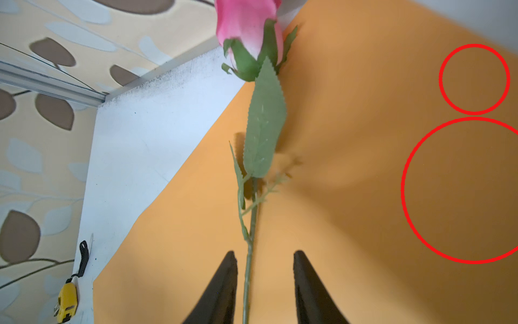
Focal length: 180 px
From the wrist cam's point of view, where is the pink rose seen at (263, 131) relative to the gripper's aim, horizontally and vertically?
right: 1 millimetre; up: 49 millimetres
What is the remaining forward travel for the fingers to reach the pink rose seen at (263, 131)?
approximately 50 millimetres
